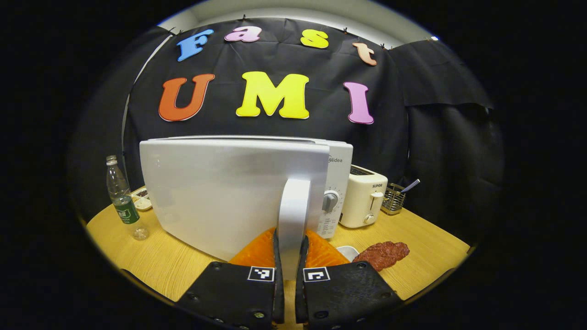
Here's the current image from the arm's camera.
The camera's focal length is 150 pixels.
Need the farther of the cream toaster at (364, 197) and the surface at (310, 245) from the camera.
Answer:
The cream toaster at (364, 197).
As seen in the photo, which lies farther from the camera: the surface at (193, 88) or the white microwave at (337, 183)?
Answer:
The surface at (193, 88).
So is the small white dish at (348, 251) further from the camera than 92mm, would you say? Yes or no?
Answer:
Yes.
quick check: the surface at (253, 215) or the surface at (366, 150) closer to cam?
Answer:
The surface at (253, 215).
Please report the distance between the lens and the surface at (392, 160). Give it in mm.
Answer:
716mm.
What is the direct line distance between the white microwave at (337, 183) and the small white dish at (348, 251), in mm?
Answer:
154mm.
